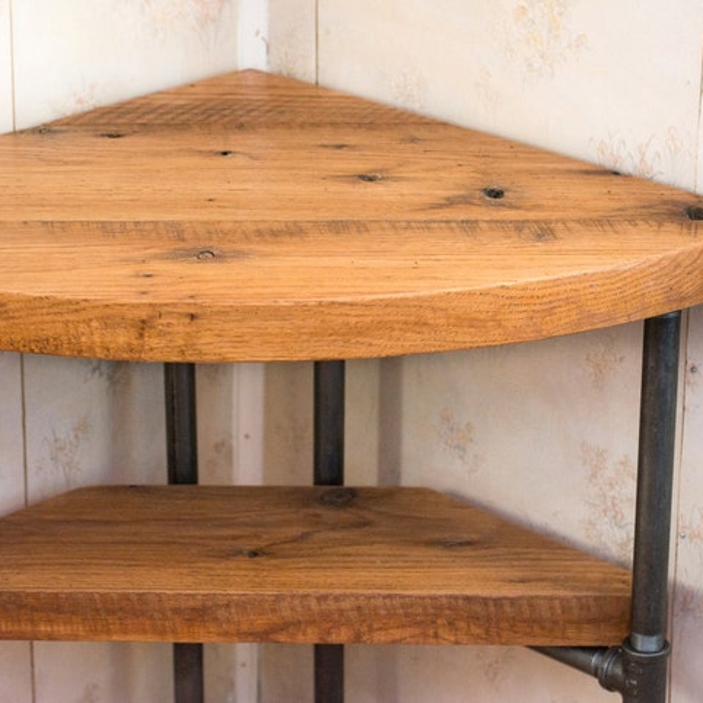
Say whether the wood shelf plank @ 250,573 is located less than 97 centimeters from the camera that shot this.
no
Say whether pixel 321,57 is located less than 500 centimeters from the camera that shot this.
yes
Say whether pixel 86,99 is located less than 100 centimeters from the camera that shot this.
no
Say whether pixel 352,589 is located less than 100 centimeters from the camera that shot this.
no
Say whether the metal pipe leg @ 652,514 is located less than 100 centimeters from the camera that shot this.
no
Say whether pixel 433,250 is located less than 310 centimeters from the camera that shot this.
yes
